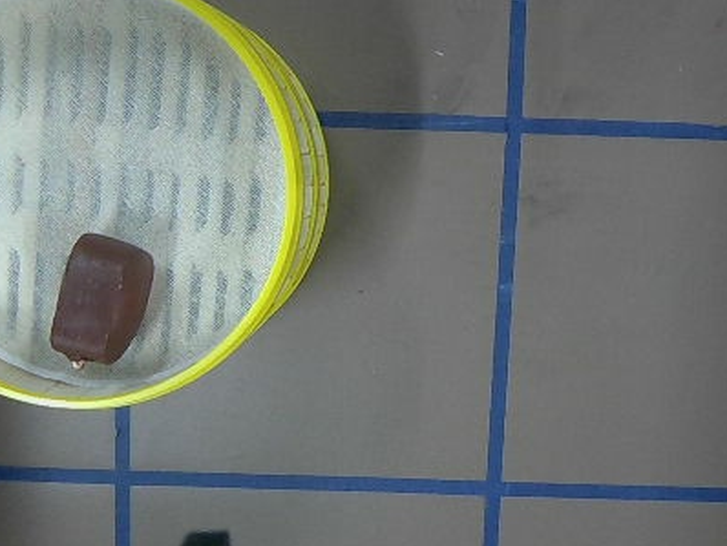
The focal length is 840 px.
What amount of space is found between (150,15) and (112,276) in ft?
0.441

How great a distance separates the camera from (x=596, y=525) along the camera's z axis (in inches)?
22.11

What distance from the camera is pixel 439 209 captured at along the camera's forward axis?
0.531 metres

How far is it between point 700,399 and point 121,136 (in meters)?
0.390

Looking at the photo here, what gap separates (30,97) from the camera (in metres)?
0.447

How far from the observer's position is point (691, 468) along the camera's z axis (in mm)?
551

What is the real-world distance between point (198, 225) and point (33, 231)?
0.286ft

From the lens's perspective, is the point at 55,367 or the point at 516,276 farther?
the point at 516,276

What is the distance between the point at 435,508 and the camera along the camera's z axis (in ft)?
1.860

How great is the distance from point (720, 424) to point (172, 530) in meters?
0.369

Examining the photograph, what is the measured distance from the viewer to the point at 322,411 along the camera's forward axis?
560mm

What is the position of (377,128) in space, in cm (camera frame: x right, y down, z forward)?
(0.9, -9.0, 52.5)

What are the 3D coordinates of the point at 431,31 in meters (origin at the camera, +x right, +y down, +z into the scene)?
(0.042, -0.149, 0.512)

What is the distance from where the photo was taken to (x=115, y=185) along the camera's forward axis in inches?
17.89

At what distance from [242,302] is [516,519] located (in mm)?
247

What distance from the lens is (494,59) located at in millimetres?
512

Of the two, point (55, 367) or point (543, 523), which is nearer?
point (55, 367)

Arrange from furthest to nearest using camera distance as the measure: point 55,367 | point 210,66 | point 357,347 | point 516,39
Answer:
point 357,347 → point 516,39 → point 55,367 → point 210,66

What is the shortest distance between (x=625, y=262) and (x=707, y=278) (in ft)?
0.178

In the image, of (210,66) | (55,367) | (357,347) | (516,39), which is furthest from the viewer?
(357,347)

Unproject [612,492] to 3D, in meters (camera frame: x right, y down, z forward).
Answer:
(0.165, 0.145, 0.557)

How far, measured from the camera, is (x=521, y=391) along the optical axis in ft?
1.802
